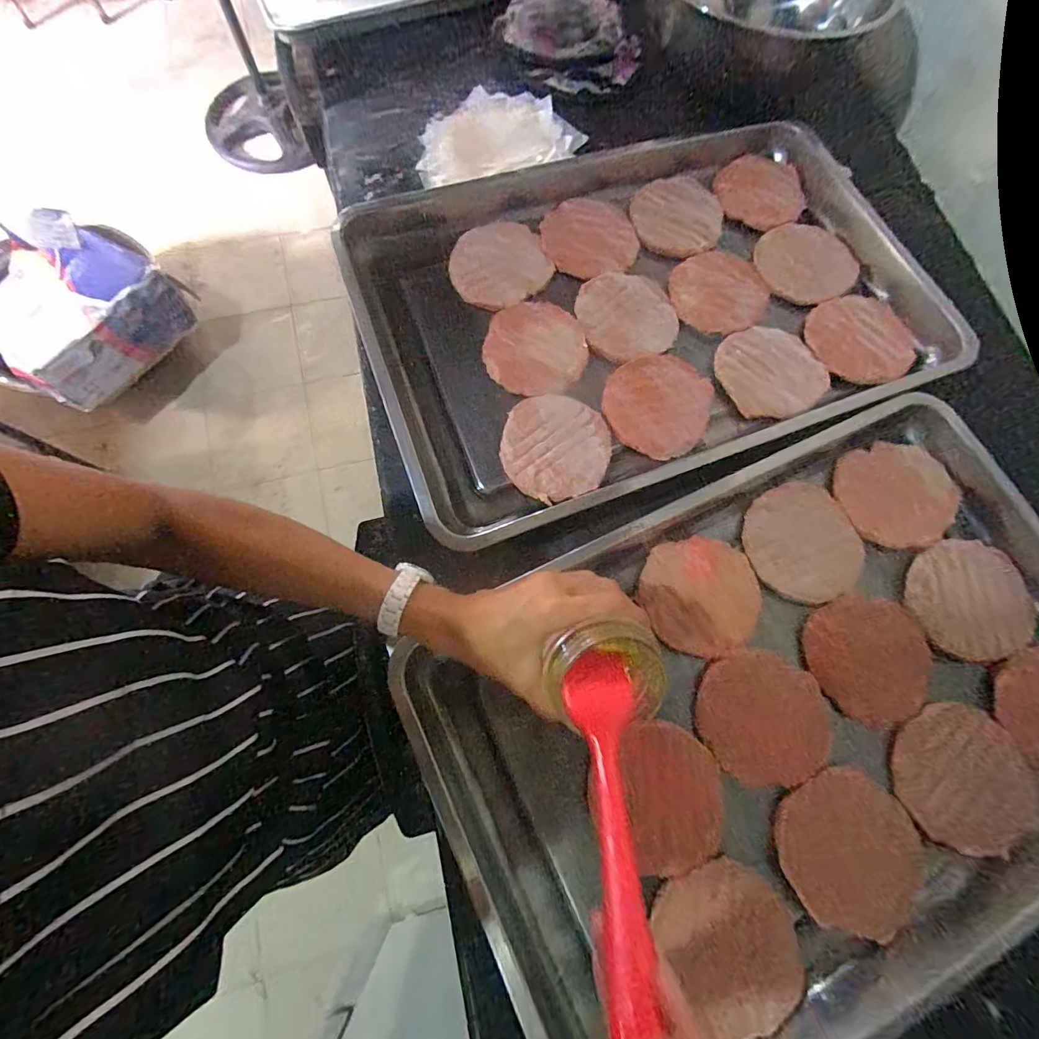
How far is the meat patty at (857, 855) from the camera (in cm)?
38.5
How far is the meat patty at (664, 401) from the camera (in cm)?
49.9
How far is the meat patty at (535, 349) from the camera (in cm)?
51.1
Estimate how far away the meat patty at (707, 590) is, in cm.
44.3
